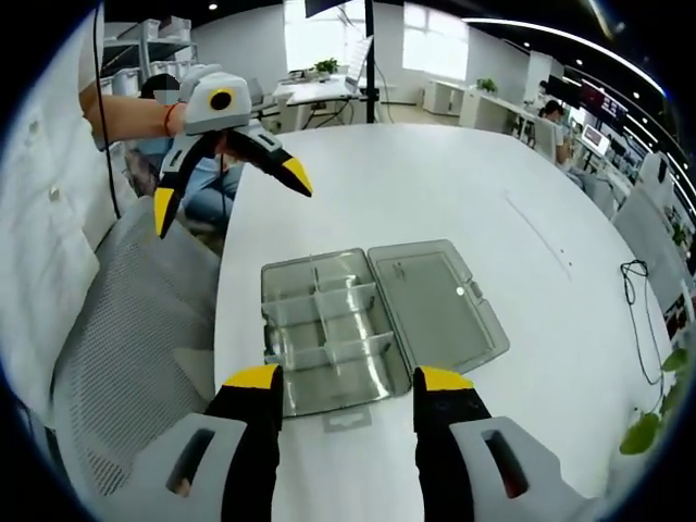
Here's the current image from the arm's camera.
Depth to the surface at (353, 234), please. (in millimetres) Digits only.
332
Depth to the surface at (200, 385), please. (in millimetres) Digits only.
195
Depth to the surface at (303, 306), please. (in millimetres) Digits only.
217
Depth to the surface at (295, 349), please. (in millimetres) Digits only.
225
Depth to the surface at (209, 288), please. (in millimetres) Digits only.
279
